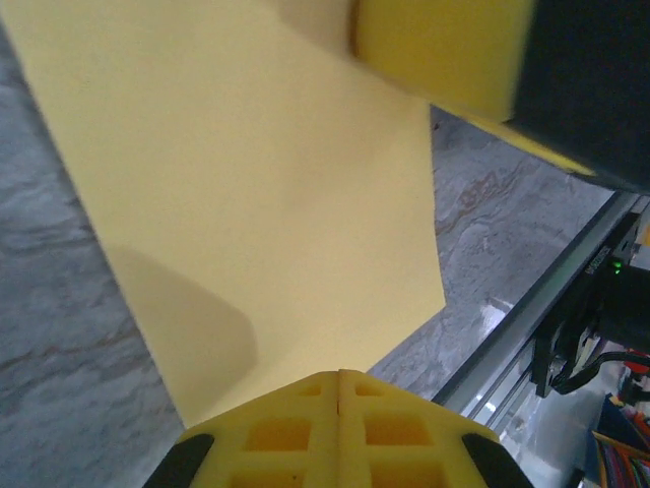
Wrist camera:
greater camera distance (pixel [393, 282], pixel [461, 86]): pixel [393, 282]
pixel [405, 51] depth (from camera): 8.1 centimeters
pixel [4, 353] camera distance: 6.2 centimeters
pixel [113, 286]–pixel [461, 86] distance: 7.3 centimeters
pixel [113, 286] z-depth: 7.0 centimeters
pixel [452, 90] z-depth: 7.6 centimeters
